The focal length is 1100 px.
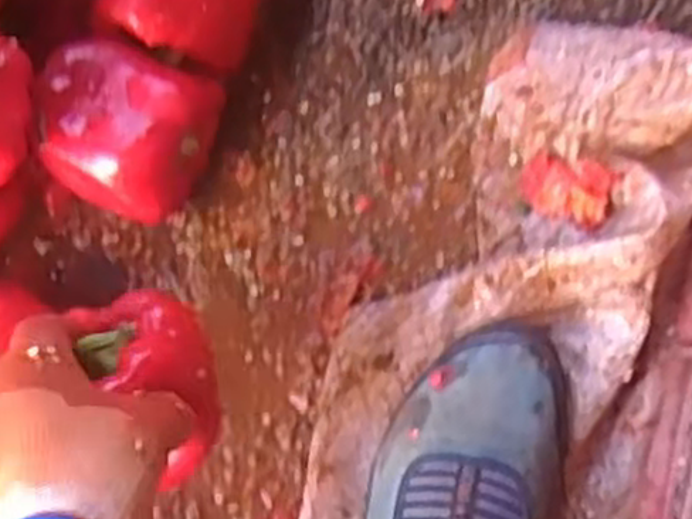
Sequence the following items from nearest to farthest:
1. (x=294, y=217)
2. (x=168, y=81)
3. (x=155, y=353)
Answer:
(x=155, y=353)
(x=168, y=81)
(x=294, y=217)

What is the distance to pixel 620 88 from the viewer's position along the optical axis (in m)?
0.597

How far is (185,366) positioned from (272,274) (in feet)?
0.467

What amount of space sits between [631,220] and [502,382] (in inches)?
4.45

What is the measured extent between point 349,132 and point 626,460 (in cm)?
24.6

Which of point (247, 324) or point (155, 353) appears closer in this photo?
point (155, 353)

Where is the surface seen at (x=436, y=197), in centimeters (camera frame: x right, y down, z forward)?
(5.2, -3.6, 65.7)

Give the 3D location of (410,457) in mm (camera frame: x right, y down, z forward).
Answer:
(35, 109, 607)

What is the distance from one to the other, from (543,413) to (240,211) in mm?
213

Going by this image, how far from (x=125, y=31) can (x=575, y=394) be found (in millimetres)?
323

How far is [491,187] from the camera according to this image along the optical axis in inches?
25.79

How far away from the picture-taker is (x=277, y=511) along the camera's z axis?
64.9 centimetres

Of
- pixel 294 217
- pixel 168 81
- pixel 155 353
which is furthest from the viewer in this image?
pixel 294 217

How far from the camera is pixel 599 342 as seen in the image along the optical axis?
62.8 centimetres

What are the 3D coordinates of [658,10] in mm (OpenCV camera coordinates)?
(177, -141, 654)

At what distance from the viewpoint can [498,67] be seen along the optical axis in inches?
25.28

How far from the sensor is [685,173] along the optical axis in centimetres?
61.4

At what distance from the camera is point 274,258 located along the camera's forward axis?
0.661 metres

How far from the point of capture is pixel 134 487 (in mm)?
455

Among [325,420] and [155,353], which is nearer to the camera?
[155,353]

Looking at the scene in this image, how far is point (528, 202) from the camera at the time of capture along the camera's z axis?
0.648 meters

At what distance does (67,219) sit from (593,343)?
1.057 ft
